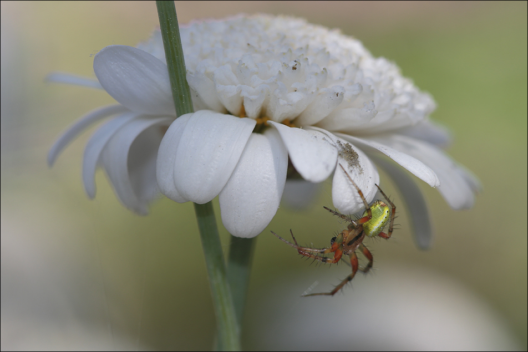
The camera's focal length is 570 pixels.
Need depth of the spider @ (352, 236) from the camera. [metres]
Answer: 0.037m
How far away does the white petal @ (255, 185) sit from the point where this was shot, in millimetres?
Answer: 31mm
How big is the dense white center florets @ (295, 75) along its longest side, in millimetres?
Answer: 18mm
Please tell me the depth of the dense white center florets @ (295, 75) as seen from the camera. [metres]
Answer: 0.034m
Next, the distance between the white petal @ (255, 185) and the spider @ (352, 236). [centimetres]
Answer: 0.9cm
